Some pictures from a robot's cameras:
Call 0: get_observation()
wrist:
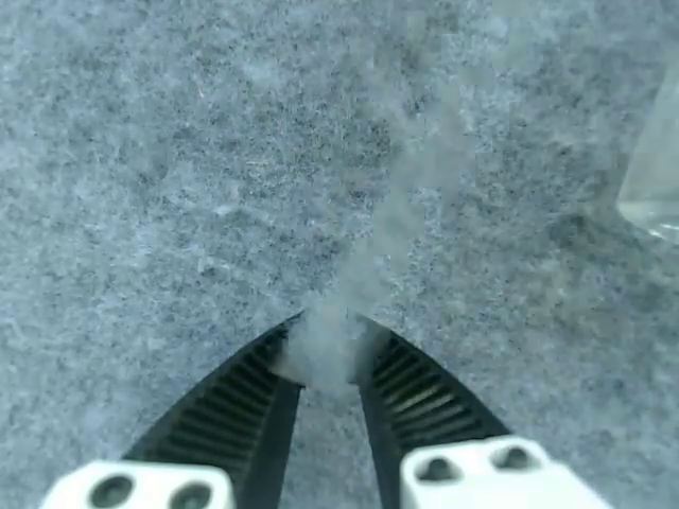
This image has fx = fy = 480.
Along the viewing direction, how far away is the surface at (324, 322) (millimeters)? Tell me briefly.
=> Looks like 133mm.
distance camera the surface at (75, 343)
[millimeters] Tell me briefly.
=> 140mm or so.
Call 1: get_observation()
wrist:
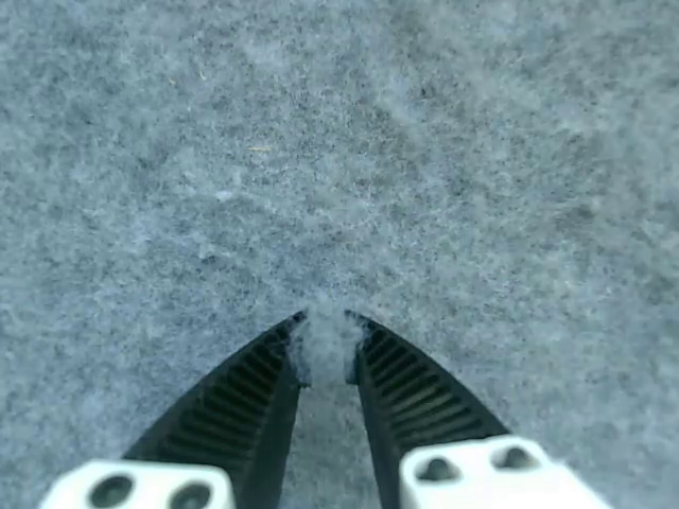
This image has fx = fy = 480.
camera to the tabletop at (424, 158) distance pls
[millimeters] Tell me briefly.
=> Looks like 131mm.
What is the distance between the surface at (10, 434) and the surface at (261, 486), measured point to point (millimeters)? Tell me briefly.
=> 96mm or so.
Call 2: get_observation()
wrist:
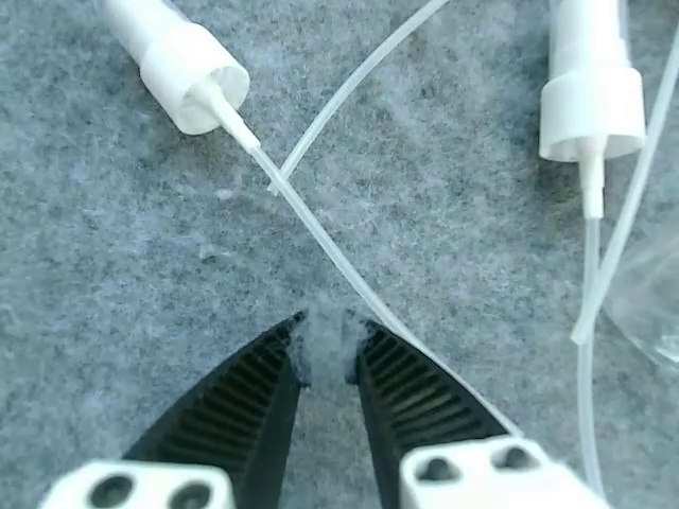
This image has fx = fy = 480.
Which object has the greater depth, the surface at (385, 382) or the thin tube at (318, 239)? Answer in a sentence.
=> That's the thin tube at (318, 239).
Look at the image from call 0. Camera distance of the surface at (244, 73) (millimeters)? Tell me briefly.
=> Roughly 142mm from the viewpoint.
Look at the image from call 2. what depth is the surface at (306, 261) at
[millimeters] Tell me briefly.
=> Close to 132mm.
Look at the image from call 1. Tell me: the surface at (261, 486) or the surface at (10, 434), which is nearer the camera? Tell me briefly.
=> Looks like the surface at (261, 486).
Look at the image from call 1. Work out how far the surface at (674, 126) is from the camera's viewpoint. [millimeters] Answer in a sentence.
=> Its depth is about 127mm.
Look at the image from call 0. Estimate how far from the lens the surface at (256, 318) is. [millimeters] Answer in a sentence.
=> It's about 138mm away.
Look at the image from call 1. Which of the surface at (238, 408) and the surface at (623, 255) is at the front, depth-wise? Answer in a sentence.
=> The surface at (238, 408) is nearer the lens.
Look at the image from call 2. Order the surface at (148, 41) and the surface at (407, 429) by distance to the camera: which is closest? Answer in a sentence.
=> The surface at (407, 429) sits closer.
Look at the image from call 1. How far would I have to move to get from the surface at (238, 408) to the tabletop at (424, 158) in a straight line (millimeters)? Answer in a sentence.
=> It comes to 80mm.
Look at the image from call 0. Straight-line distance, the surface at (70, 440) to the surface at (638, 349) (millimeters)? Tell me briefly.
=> Best guess: 161mm.
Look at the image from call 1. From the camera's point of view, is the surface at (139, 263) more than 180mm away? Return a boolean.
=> False
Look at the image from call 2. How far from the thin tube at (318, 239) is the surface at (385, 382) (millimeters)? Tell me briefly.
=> Close to 48mm.
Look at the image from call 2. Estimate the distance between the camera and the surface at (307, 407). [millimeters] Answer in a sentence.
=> Its depth is about 132mm.
